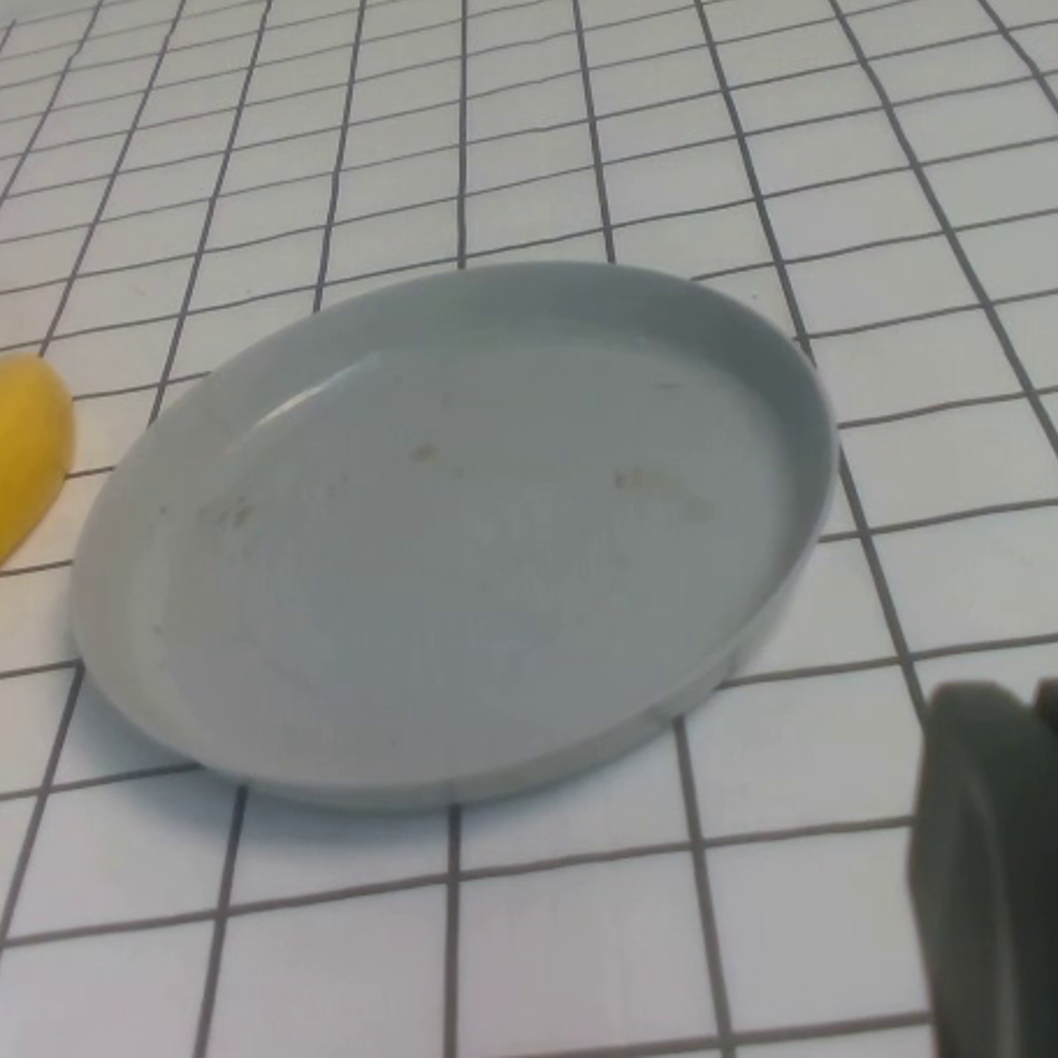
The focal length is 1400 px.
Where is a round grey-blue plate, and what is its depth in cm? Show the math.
Location: (455, 527)
Edges: (70, 595), (834, 482)
Span in the image = √((834 - 70)² + (595 - 482)²) = 772 px
True span ≈ 18.5 cm
Depth = focal length · true span / span in the image = 1400 · 18.5 / 772 = 33.5 cm
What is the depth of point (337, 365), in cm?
41.6
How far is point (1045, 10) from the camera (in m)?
0.499
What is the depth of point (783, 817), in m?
0.277
